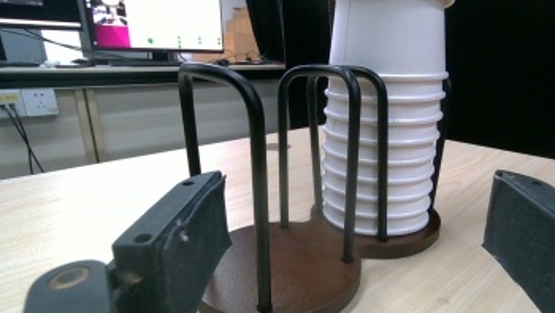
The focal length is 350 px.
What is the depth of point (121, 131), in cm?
141.9
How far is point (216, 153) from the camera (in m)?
0.50
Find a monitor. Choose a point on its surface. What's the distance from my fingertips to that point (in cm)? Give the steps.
Where the fingertips would meet: pixel (351, 191), depth ~ 11.4 cm
Monitor: pixel (149, 15), depth ~ 158.9 cm
Forward = object depth - fingertip depth = 158.9 - 11.4 = 147.5 cm
Right of the fingertips ~ -81.2 cm
Down from the fingertips ~ -72.2 cm
Distance = sqrt(forward**2 + right**2 + down**2) = sqrt(147.5**2 + (-81.2)**2 + (-72.2)**2) = 183.2 cm
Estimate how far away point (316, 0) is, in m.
1.79
